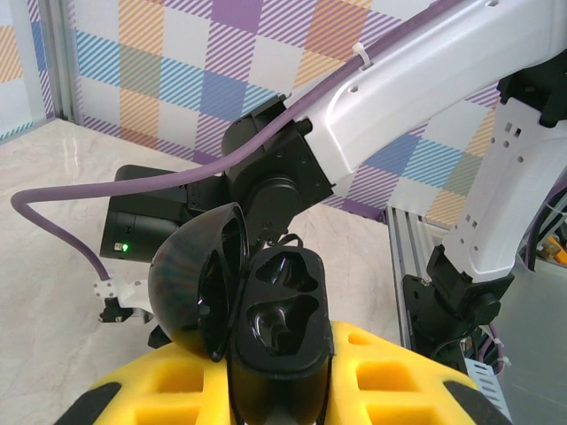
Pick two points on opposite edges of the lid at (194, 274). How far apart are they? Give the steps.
Actual span ≈ 2.0 cm
Endpoints: (151, 264), (238, 284)
Span in pixels = √((238 − 151)² + (284 − 264)²) = 89 px
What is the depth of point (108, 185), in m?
0.18
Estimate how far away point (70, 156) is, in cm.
61.6
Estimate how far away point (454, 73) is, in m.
0.22
